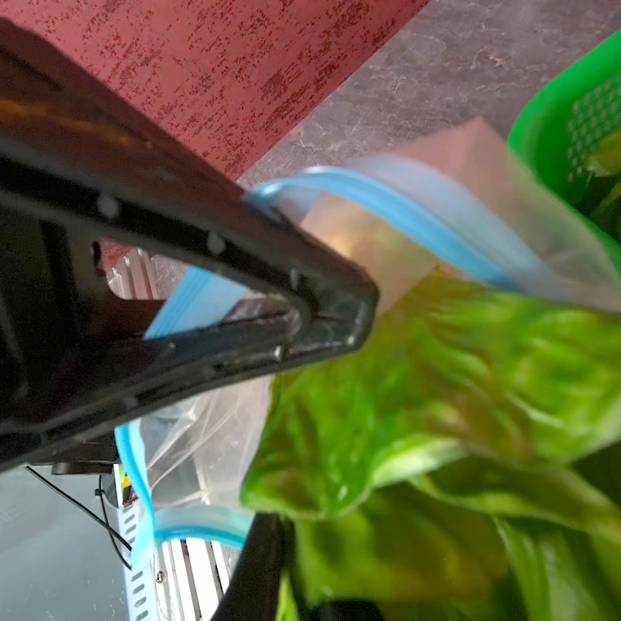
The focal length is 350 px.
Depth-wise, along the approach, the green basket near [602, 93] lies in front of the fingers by 21.8 cm.
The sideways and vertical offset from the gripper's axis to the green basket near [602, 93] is 21.6 cm right and 10.2 cm up.
